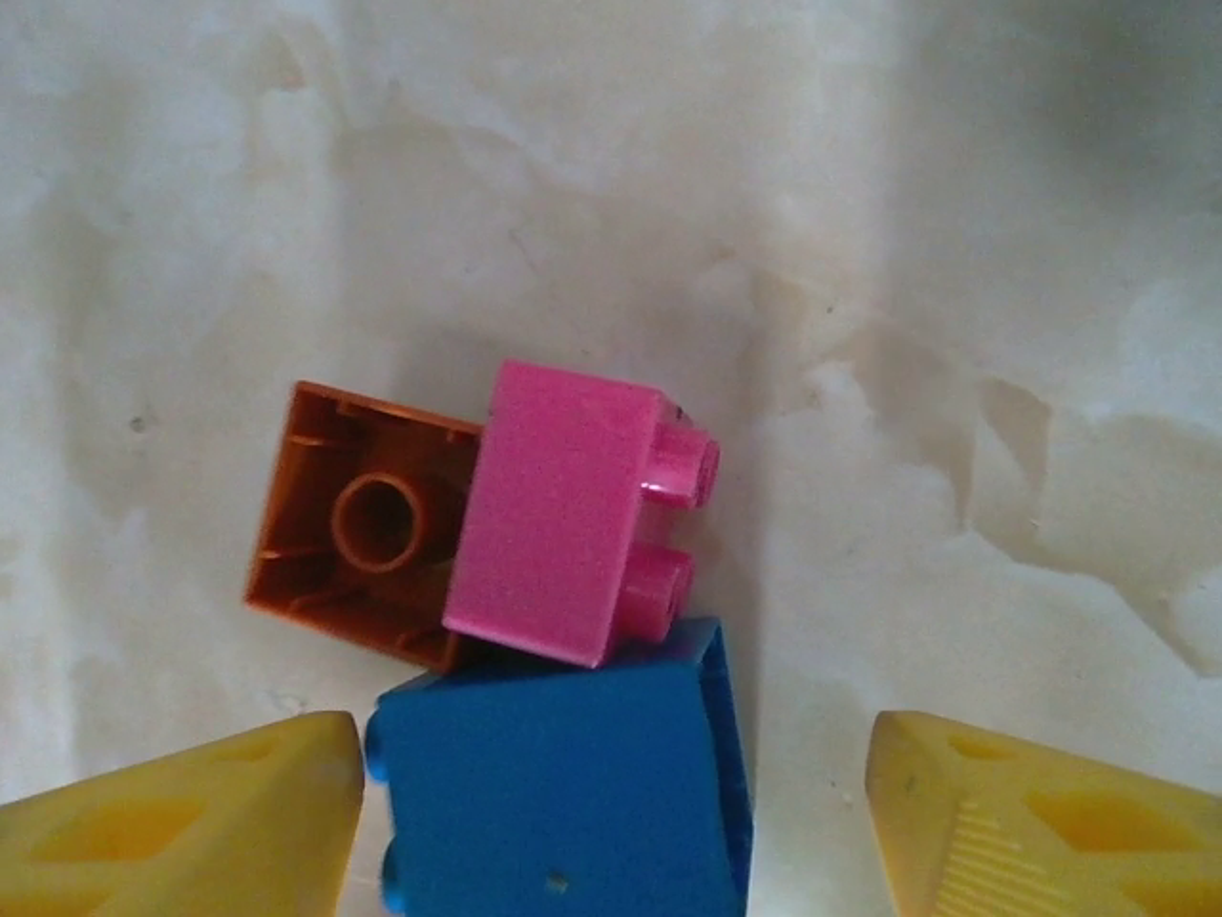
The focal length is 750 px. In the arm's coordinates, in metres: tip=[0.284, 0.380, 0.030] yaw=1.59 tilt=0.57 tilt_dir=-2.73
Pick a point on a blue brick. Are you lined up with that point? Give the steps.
Blue brick: at (562, 793)
Where the gripper would land: (616, 750)
Offset right in the image ≈ -0.004 m
Offset up in the image ≈ -0.002 m
Image right, in the arm's axes = (cos(yaw), sin(yaw)) = (cos(1.59), sin(1.59)) = (-0.019, 1.000)
Image up, in the arm's axes = (-sin(yaw), cos(yaw)) = (-1.000, -0.019)
Move = offset right × image right + offset up × image up = -0.004 × (-0.019, 1.000) + (-0.002) × (-1.000, -0.019) = (0.002, -0.004) m
Target = tip + move = (0.284, 0.380) + (0.002, -0.004) = (0.286, 0.376) m
Length of the move = √(0.002² + (-0.004)²) = 0.004 m
Lined up (within 0.02 m)? 0.004 < 0.02, so yes
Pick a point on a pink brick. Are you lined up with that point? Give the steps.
Pink brick: at (573, 514)
Where the gripper would land: (616, 750)
Offset right in the image ≈ -0.001 m
Offset up in the image ≈ 0.029 m
Image right, in the arm's axes = (cos(yaw), sin(yaw)) = (cos(1.59), sin(1.59)) = (-0.019, 1.000)
Image up, in the arm's axes = (-sin(yaw), cos(yaw)) = (-1.000, -0.019)
Move = offset right × image right + offset up × image up = -0.001 × (-0.019, 1.000) + 0.029 × (-1.000, -0.019) = (-0.029, -0.002) m
Target = tip + move = (0.284, 0.380) + (-0.029, -0.002) = (0.255, 0.378) m
Length of the move = √((-0.029)² + (-0.002)²) = 0.029 m
Lined up (within 0.02 m)? 0.029 ≥ 0.02, so no
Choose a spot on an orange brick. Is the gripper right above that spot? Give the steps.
Orange brick: at (365, 514)
Where the gripper would land: (616, 750)
Offset right in the image ≈ -0.035 m
Offset up in the image ≈ 0.030 m
Image right, in the arm's axes = (cos(yaw), sin(yaw)) = (cos(1.59), sin(1.59)) = (-0.019, 1.000)
Image up, in the arm's axes = (-sin(yaw), cos(yaw)) = (-1.000, -0.019)
Move = offset right × image right + offset up × image up = -0.035 × (-0.019, 1.000) + 0.030 × (-1.000, -0.019) = (-0.029, -0.036) m
Target = tip + move = (0.284, 0.380) + (-0.029, -0.036) = (0.255, 0.344) m
Length of the move = √((-0.029)² + (-0.036)²) = 0.046 m
Lined up (within 0.02 m)? 0.046 ≥ 0.02, so no
